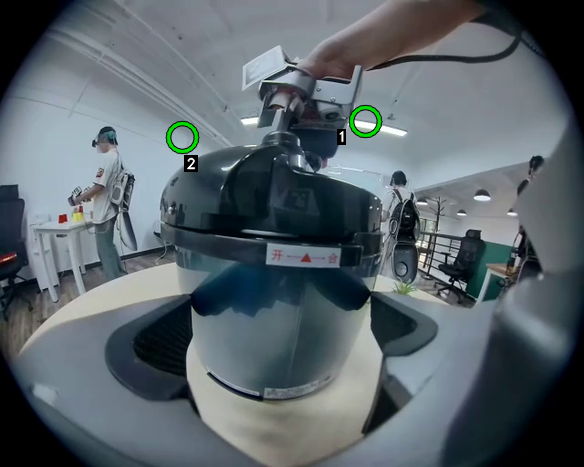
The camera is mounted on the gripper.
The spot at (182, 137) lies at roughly 228 cm from the camera.
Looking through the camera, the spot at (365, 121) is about 201 cm away.
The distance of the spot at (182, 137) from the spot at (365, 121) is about 388 cm.
